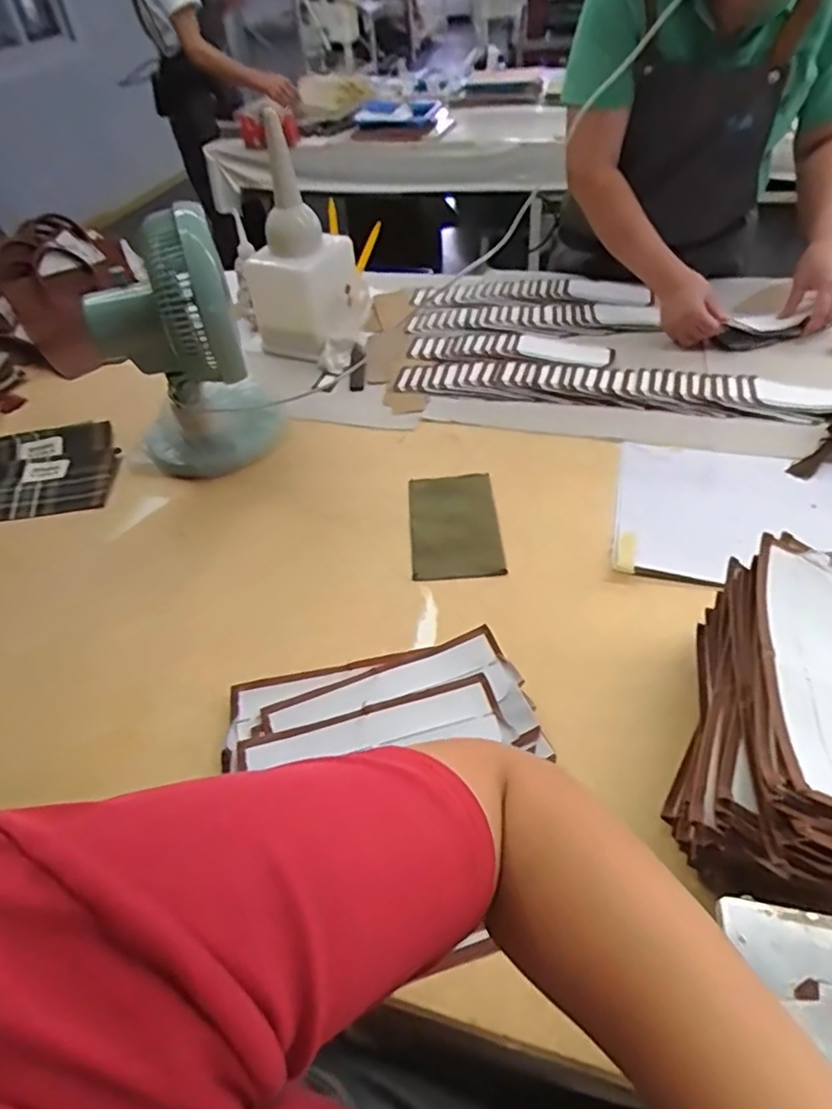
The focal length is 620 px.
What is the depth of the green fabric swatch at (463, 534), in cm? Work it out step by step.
Edge pixels: (456, 475), (456, 580)
True span ≈ 13.2 cm
Apparent span = 580 - 475 = 105 px
Depth = focal length * true span / apparent span = 620 * 13.2 / 105 = 77.9 cm
